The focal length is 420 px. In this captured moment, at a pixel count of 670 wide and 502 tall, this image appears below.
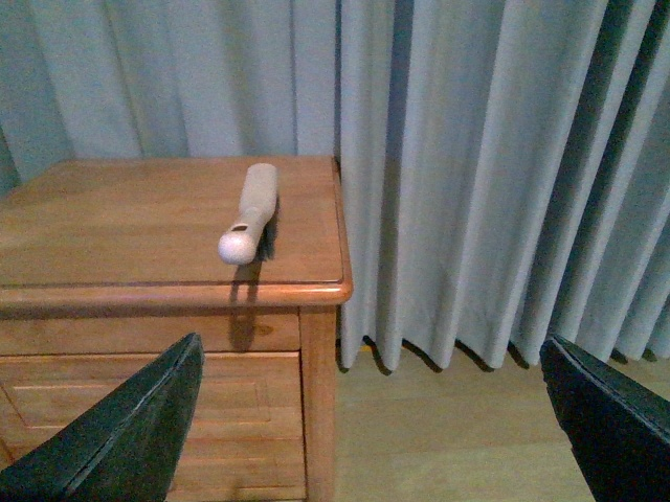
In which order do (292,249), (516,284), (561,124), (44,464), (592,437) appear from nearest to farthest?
(44,464), (592,437), (292,249), (561,124), (516,284)

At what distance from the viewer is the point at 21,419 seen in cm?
50.0

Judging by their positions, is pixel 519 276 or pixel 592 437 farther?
pixel 519 276

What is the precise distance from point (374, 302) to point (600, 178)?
508mm

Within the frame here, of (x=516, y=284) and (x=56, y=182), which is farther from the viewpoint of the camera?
(x=516, y=284)

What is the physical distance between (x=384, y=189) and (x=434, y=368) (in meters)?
0.457

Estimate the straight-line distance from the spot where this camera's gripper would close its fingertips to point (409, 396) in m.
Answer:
0.875

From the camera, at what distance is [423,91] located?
2.148ft

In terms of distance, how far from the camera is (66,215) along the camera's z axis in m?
0.546

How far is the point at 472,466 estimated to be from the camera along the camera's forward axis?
2.499 feet

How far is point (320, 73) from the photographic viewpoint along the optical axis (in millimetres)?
672

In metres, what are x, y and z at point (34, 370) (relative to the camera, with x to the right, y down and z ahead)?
(-0.336, 0.129, 0.461)

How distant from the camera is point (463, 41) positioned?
677mm

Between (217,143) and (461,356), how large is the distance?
730mm

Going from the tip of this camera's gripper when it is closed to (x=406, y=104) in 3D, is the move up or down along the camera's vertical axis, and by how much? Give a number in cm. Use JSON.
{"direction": "up", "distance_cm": 26.7}

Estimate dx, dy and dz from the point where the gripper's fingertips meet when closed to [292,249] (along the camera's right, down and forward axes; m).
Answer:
(-0.054, -0.030, 0.360)

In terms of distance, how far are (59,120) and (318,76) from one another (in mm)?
448

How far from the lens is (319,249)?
46.0 centimetres

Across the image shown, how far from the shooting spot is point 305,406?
1.665 ft

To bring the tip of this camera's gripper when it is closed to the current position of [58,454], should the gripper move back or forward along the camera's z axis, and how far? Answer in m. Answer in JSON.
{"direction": "back", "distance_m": 0.037}

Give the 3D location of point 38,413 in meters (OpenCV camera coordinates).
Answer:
(-0.356, 0.190, 0.495)

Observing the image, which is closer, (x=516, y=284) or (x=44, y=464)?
(x=44, y=464)

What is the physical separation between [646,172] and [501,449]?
1.966 ft

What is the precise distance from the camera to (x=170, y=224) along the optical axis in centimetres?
51.6

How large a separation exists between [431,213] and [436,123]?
0.595 feet

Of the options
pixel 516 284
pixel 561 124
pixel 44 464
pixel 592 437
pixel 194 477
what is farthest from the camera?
pixel 516 284

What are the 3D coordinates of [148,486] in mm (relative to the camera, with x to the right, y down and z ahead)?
(-35, 44, 78)
